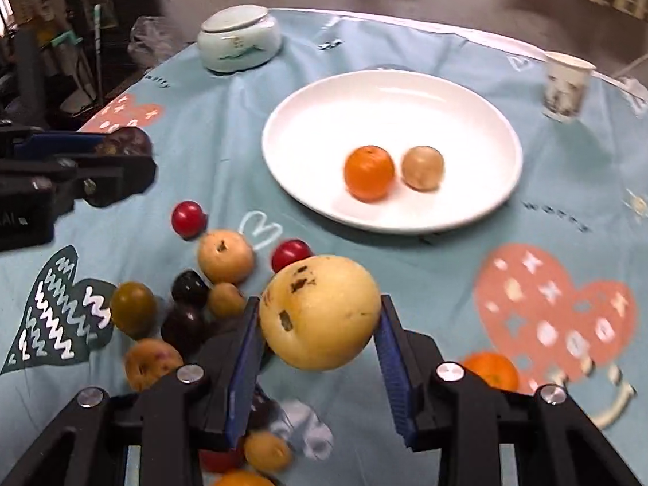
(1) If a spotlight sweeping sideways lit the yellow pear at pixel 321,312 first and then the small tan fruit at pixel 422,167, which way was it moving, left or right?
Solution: right
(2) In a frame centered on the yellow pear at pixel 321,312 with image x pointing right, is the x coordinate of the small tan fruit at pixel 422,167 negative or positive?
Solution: positive
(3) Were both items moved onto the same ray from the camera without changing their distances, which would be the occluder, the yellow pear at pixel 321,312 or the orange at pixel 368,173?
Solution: the yellow pear
